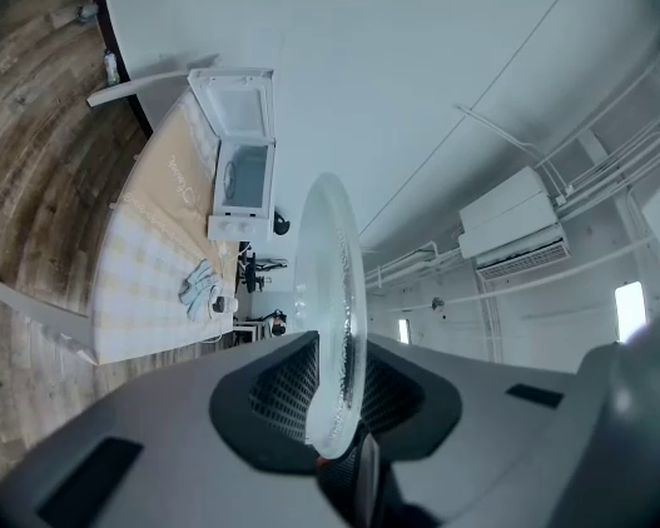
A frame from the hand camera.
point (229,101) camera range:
16.3 in
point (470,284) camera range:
92.5 in
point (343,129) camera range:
40.3 in
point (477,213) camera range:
60.3 in
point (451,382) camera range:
2.3 in
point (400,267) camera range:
111.0 in
